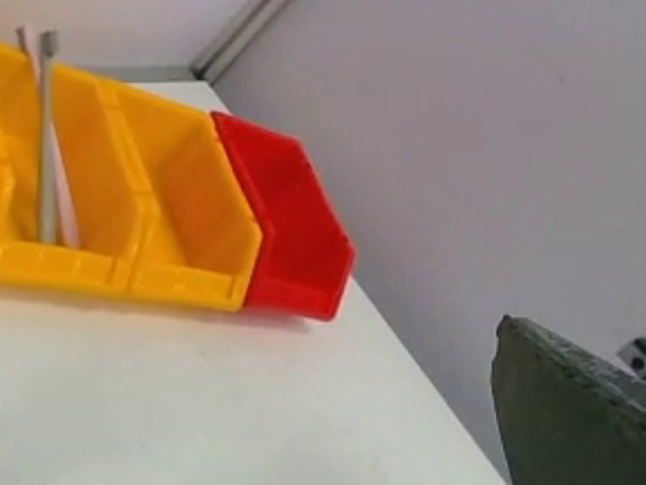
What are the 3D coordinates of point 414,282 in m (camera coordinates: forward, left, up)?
(0.976, -0.098, -0.044)

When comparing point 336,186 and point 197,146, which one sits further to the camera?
point 336,186

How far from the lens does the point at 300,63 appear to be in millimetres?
997

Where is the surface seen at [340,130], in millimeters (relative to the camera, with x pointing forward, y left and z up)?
(987, -18, 125)

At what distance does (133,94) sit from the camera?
70.9cm

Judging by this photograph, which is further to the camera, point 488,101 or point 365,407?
point 488,101

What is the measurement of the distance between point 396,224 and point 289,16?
26.5 centimetres

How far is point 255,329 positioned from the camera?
2.522 ft

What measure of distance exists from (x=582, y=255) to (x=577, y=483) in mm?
811

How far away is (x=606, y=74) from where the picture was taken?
2.799 feet

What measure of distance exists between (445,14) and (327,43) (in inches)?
5.42

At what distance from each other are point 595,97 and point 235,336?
41.6cm

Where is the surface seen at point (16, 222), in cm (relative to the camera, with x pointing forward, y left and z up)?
(62.7, 22.6, 1.5)

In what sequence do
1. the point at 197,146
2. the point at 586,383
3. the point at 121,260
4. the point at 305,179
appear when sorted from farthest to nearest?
the point at 305,179, the point at 197,146, the point at 121,260, the point at 586,383

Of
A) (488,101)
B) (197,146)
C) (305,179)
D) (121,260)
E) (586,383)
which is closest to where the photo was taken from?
(586,383)

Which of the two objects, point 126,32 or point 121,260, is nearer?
point 121,260

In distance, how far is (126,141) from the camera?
0.660 meters

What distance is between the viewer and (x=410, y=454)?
82.1 centimetres

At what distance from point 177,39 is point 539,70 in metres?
0.378

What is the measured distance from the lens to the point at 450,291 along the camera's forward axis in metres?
0.961

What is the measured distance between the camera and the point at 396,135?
3.144 feet

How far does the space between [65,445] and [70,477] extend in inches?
0.86

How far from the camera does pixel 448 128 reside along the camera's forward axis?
0.932 meters
